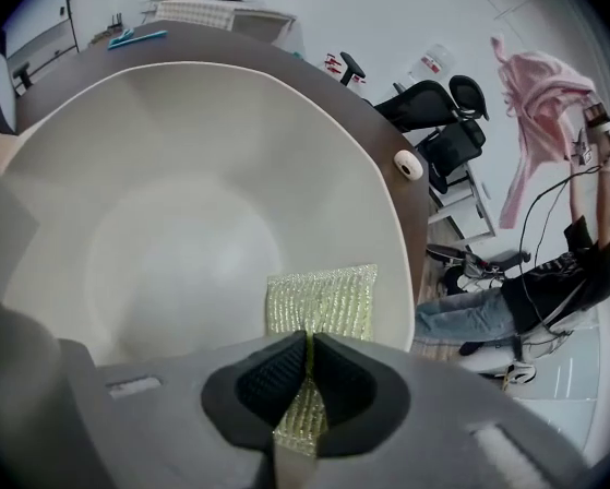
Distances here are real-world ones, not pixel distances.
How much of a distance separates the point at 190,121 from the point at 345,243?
0.573 ft

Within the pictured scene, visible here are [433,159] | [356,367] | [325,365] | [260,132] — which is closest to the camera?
[356,367]

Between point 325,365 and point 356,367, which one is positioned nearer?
point 356,367

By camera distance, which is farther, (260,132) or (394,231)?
(260,132)

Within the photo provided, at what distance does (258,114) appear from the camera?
0.393ft

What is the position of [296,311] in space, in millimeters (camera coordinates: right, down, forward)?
(-6, 49, 116)

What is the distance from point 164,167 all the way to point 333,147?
0.160m

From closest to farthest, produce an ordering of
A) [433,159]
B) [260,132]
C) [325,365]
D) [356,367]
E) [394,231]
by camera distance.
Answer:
[356,367] → [325,365] → [394,231] → [260,132] → [433,159]

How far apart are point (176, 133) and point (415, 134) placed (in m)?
2.289

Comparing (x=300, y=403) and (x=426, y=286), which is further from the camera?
(x=426, y=286)

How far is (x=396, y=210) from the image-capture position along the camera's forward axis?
28.1cm

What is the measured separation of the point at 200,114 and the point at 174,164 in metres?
0.055

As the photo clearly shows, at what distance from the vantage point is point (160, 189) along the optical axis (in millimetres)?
129

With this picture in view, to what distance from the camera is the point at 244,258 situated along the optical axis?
0.491 ft

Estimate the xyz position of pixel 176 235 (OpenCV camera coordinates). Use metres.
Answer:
(-0.118, -0.009, 0.130)

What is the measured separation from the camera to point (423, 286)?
5.031 feet

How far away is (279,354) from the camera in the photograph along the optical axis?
72 mm

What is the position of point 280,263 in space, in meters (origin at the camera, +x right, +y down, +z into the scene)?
(-0.023, 0.018, 0.156)

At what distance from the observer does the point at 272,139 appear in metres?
0.133

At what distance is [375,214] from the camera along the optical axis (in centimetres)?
11.7

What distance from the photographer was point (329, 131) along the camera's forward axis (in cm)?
11.6

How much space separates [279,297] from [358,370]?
0.247ft

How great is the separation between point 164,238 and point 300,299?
0.438 ft
